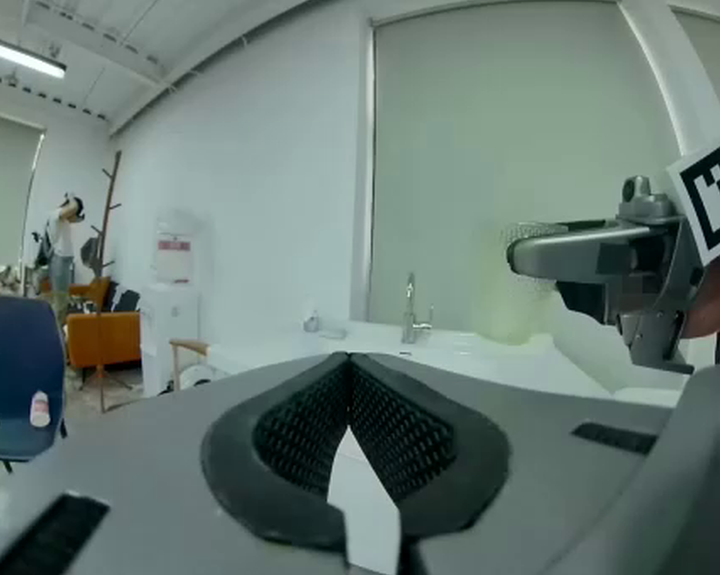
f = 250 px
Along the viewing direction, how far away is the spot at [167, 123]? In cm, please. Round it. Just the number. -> 173
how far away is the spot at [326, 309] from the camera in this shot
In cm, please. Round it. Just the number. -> 112
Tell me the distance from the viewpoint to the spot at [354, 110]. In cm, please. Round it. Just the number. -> 101
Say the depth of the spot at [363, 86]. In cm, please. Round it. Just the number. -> 103
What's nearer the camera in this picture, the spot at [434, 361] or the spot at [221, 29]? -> spot at [434, 361]
